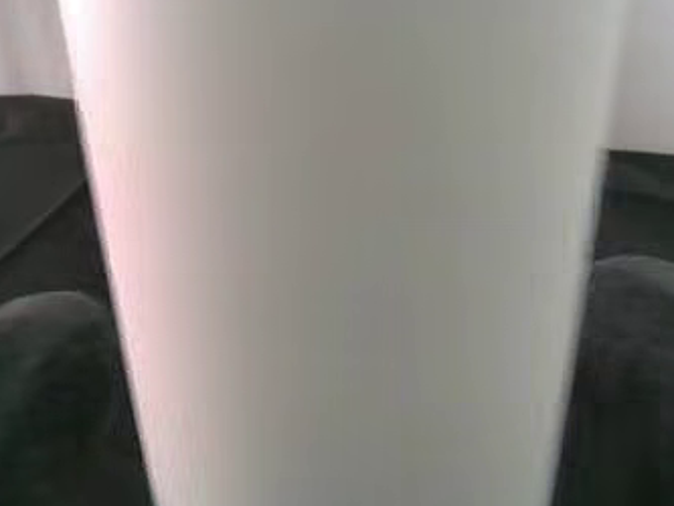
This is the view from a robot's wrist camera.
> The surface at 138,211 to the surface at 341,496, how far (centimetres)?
2.8 cm
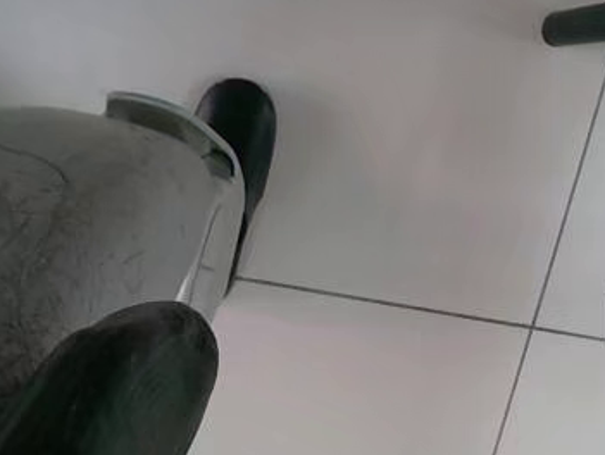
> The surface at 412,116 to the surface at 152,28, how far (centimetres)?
22.5 cm
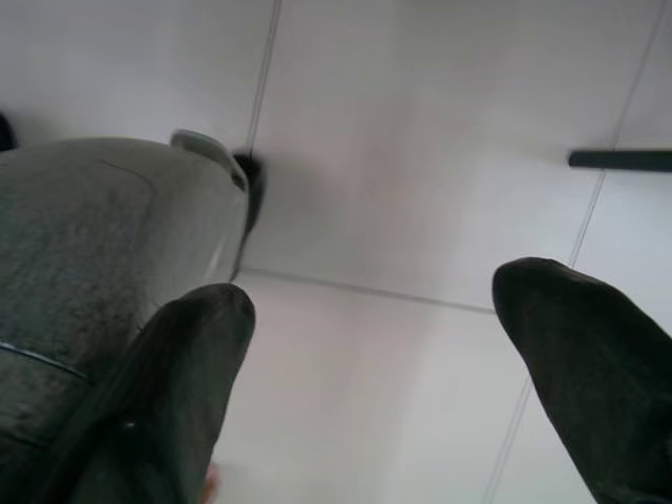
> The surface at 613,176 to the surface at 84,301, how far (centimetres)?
83.9 cm
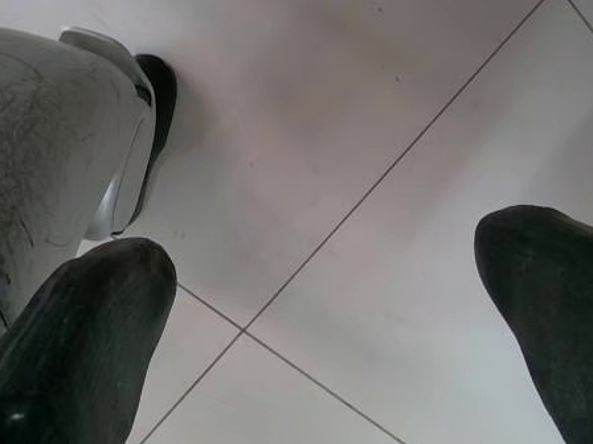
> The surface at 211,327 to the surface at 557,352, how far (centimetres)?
60.4 cm
